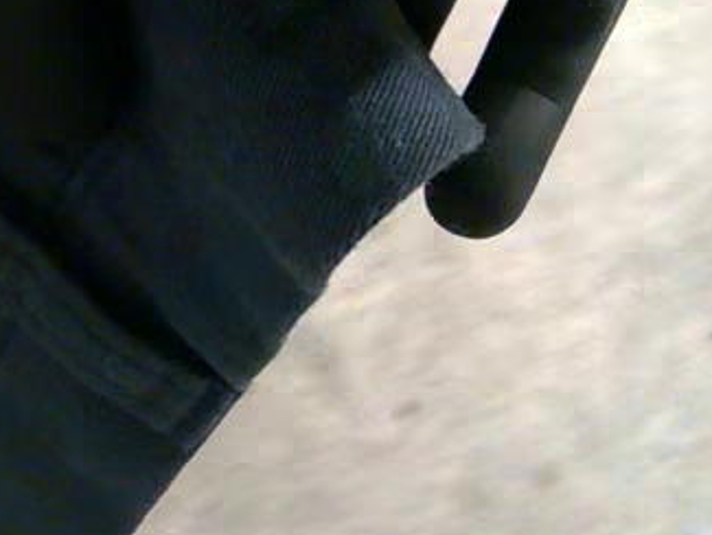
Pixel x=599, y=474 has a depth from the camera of 640 mm.
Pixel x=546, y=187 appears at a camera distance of 677 mm.
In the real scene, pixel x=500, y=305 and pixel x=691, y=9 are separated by 334 mm, point to point.
